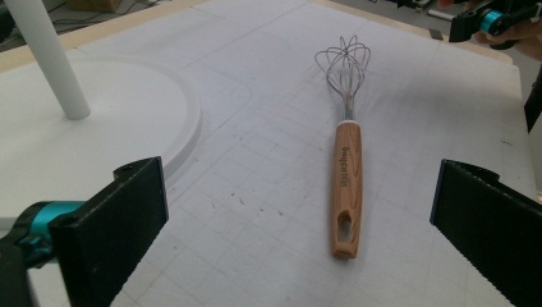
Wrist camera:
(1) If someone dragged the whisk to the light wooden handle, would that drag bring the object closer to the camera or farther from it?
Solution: closer
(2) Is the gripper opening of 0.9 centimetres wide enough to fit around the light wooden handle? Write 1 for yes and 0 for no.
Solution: 0
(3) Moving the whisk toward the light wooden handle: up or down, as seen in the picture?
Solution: down
